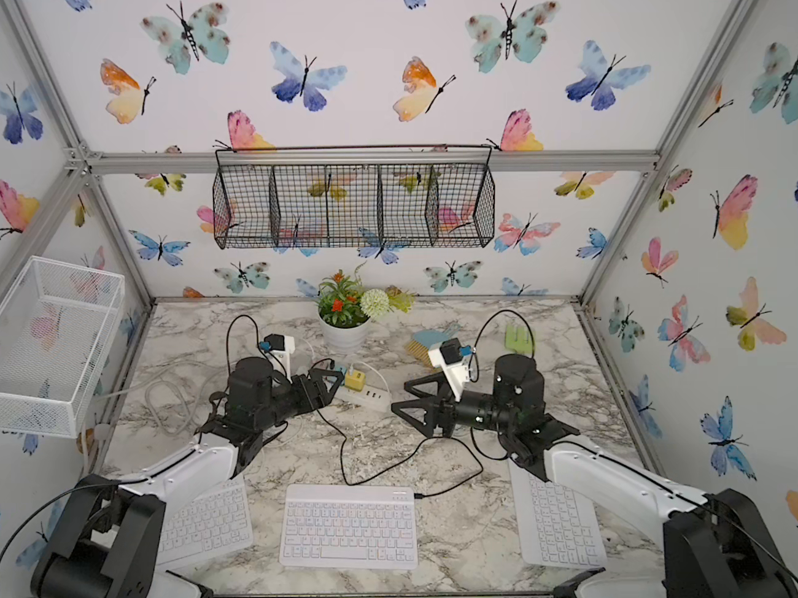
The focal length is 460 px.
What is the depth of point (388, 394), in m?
1.03
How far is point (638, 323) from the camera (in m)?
1.07
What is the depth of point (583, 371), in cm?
109.0
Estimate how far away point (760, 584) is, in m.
0.44
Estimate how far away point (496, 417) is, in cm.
68.6
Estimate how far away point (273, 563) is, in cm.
82.2
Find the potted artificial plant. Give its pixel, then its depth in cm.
(345, 311), 100.6 cm
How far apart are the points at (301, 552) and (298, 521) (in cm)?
5.6
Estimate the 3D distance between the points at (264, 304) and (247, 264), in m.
0.11
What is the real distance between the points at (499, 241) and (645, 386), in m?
0.47
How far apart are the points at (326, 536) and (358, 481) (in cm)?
12.1
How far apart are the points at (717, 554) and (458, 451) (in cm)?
54.5
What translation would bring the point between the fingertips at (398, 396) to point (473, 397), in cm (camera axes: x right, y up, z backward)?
11.1, 0.6, 6.2
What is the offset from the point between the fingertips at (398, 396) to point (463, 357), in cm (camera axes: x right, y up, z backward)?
9.4, 6.8, 7.1
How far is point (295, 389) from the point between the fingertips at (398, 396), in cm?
17.4
